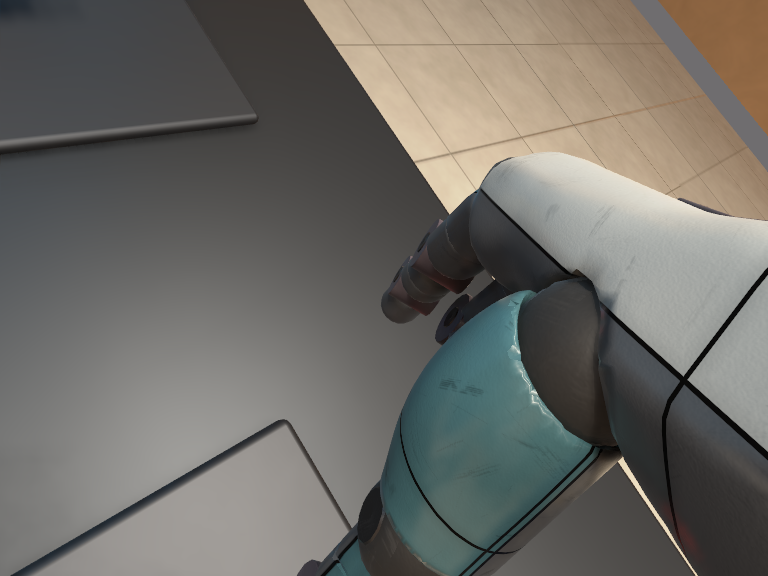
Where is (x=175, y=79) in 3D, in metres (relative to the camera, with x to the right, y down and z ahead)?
(-0.232, -0.232, 0.623)

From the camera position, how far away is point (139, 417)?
0.451 meters

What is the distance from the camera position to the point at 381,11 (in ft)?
9.321

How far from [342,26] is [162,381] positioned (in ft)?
8.091

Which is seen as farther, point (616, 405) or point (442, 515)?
point (442, 515)

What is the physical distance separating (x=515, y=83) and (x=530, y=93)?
11.7 centimetres

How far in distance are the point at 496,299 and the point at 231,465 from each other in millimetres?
339

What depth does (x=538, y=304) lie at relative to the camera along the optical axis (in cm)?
10.0

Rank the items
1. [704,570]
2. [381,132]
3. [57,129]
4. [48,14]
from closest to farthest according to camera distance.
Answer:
[704,570]
[57,129]
[48,14]
[381,132]

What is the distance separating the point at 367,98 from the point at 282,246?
33.3cm

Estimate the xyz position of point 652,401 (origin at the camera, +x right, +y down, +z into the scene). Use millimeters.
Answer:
(36, 15, 76)

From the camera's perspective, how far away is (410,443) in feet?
0.360

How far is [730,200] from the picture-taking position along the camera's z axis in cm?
435.4

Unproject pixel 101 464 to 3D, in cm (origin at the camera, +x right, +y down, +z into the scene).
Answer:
(-21.2, 13.3, 42.1)

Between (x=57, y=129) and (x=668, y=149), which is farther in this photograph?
(x=668, y=149)

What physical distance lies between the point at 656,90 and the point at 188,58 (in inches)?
195.29

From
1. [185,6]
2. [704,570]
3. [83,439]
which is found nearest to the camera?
[704,570]

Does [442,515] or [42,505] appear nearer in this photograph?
[442,515]

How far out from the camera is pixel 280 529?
0.450 metres

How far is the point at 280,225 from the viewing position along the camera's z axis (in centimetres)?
62.5

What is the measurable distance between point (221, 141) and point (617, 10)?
18.771ft

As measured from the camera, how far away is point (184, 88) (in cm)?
62.4

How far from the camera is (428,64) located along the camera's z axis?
283.8 cm
